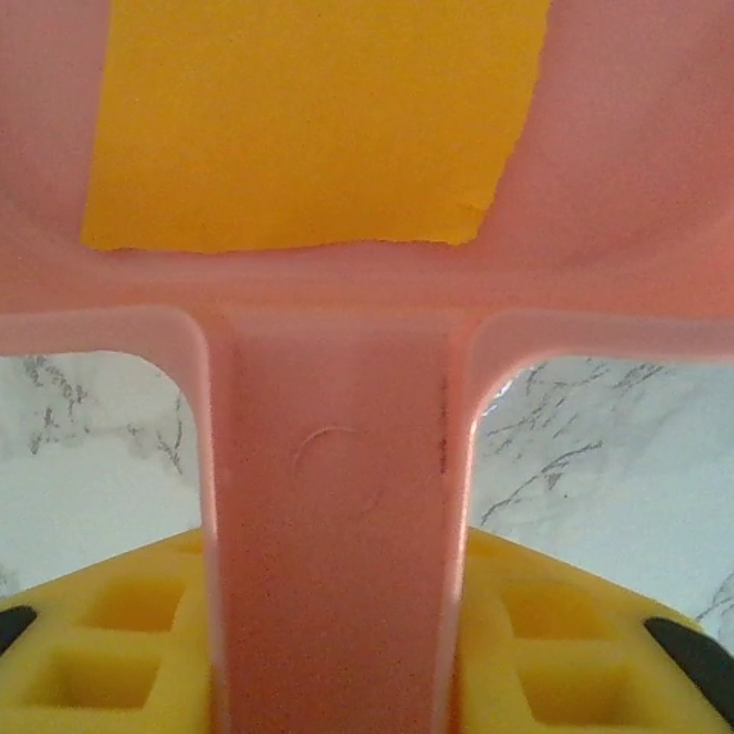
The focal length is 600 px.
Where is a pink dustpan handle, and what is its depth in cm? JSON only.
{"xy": [338, 424], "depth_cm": 5.8}
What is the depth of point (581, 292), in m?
0.082
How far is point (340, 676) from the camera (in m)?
0.063
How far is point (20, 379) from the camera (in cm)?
12.2
